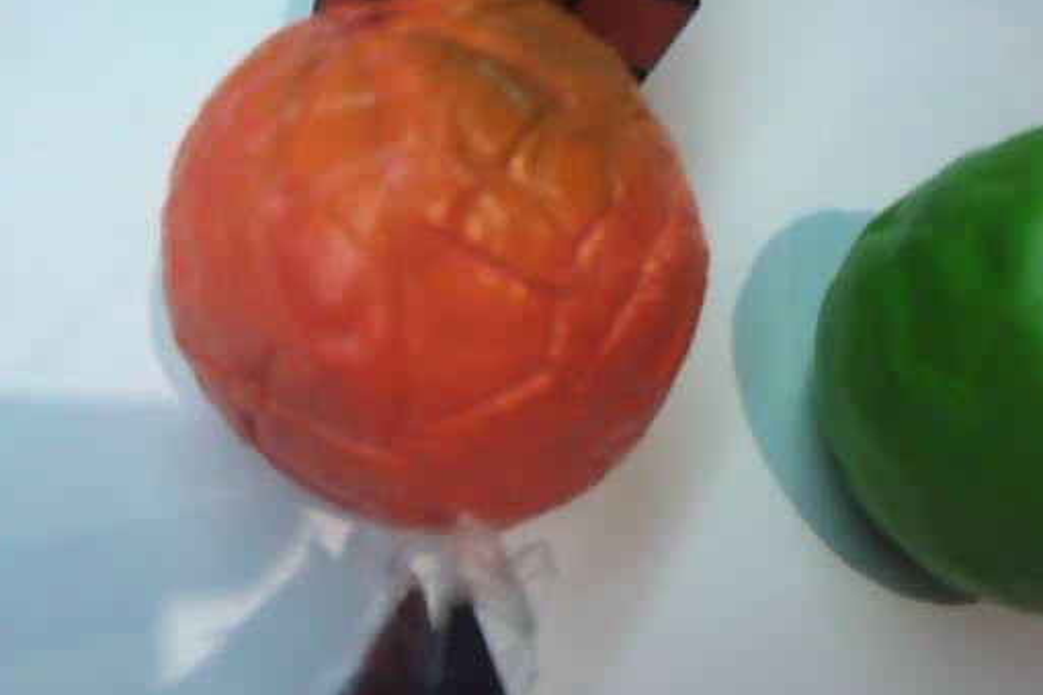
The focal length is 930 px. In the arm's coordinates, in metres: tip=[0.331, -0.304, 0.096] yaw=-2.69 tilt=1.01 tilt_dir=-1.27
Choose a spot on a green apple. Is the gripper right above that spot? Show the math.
Green apple: pixel (1009, 368)
Spot straight below the gripper: (370, 672)
Offset right in the picture: about 0.080 m
Offset up in the picture: about 0.039 m
Picture right, in the arm's axes = (cos(yaw), sin(yaw)) = (cos(-2.69), sin(-2.69)) = (-0.900, -0.436)
Picture up, in the arm's axes = (-sin(yaw), cos(yaw)) = (0.436, -0.900)
Move = offset right * picture right + offset up * picture up = 0.080 * (-0.900, -0.436) + 0.039 * (0.436, -0.900) = (-0.055, -0.070) m
Target = tip + move = (0.331, -0.304) + (-0.055, -0.070) = (0.276, -0.374) m
Distance to move = sqrt((-0.055)^2 + (-0.070)^2) = 0.089 m
Lined up (within 0.02 m)? 0.089 >= 0.02, so no
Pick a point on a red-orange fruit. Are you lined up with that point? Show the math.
Red-orange fruit: pixel (435, 259)
Spot straight below the gripper: (370, 672)
Offset right in the picture: about -0.004 m
Offset up in the picture: about 0.034 m
Picture right, in the arm's axes = (cos(yaw), sin(yaw)) = (cos(-2.69), sin(-2.69)) = (-0.900, -0.436)
Picture up, in the arm's axes = (-sin(yaw), cos(yaw)) = (0.436, -0.900)
Move = offset right * picture right + offset up * picture up = -0.004 * (-0.900, -0.436) + 0.034 * (0.436, -0.900) = (0.018, -0.029) m
Target = tip + move = (0.331, -0.304) + (0.018, -0.029) = (0.349, -0.333) m
Distance to move = sqrt(0.018^2 + (-0.029)^2) = 0.034 m
Lined up (within 0.02 m)? 0.034 >= 0.02, so no
